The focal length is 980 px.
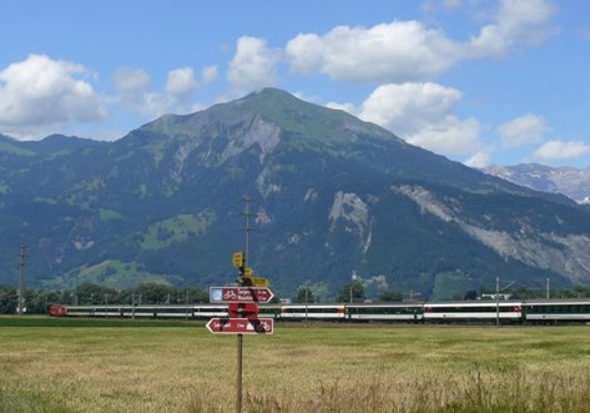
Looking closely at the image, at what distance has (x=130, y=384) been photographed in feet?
113

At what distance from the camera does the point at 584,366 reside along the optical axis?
125 feet

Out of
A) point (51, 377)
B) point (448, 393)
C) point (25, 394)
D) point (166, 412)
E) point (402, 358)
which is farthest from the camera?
point (402, 358)

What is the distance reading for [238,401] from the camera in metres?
14.3

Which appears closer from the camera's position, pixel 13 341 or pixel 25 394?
pixel 25 394

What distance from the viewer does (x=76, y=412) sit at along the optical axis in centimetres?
2297

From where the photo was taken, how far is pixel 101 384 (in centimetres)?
3454

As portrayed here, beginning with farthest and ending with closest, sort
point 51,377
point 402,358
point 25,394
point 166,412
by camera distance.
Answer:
point 402,358 > point 51,377 > point 25,394 > point 166,412

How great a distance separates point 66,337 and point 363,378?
5207 cm

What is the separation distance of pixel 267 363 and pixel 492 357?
443 inches

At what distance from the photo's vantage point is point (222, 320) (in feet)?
50.9

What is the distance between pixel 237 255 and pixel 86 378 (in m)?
24.1

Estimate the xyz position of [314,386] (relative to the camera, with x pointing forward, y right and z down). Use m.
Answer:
(30.48, 0.63, 5.54)

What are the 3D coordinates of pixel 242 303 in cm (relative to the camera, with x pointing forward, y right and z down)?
(1543, -81, 151)

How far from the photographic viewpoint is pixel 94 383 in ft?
115

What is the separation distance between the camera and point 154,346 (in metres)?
66.0

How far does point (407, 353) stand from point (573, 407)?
3846 centimetres

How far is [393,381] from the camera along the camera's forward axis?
30059mm

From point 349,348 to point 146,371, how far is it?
20766 mm

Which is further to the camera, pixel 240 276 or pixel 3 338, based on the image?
pixel 3 338

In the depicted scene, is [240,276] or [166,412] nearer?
[240,276]

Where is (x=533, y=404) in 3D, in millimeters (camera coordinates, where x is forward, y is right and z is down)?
(16025, 3924, 3268)

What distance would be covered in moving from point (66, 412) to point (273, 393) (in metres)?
6.86
